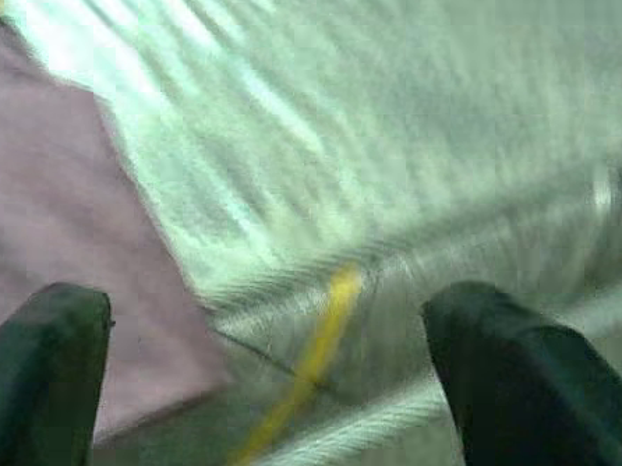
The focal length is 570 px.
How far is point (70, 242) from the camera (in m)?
0.19
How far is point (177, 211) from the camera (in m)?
0.24
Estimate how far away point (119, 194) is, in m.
0.21
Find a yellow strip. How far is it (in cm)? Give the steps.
Location: (346, 281)
Edges: (252, 461), (358, 271)
Span in pixels = √((358 - 252)² + (461 - 271)²) = 218 px
True span ≈ 8.1 cm
Distance = focal length × true span / span in pixels = 570 × 8.1 / 218 = 21.2 cm
